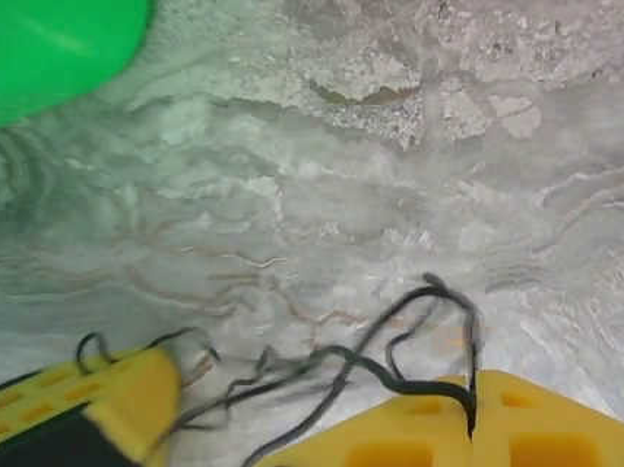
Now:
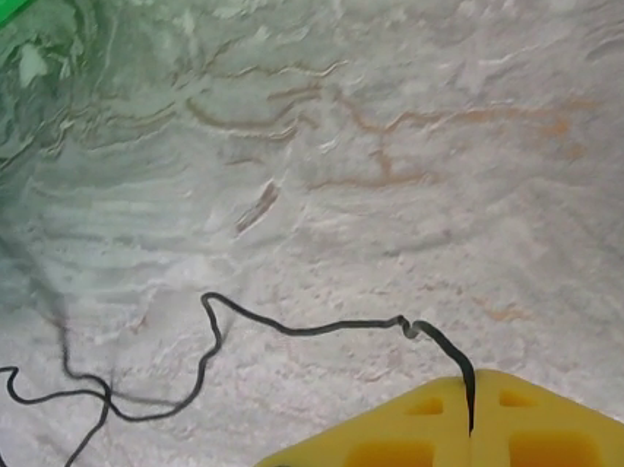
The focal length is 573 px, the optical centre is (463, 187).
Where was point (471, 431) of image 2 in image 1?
on the gripper
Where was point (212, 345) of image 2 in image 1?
out of view
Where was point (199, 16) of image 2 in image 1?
[142, 191]
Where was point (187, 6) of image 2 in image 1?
[130, 180]
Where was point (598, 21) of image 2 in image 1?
[494, 264]
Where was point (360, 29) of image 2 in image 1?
[297, 234]
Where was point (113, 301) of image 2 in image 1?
hidden
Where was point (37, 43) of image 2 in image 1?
out of view
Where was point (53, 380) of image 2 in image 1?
out of view
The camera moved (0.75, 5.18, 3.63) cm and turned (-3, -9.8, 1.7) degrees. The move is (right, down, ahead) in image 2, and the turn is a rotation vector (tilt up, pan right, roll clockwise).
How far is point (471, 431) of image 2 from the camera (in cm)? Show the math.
In image 1: it moves with the camera, so can't triangulate
Depth by eye ~ 7.2 cm
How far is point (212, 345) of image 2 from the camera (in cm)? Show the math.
In image 1: out of view, so can't triangulate
Depth by eye ~ 19.9 cm
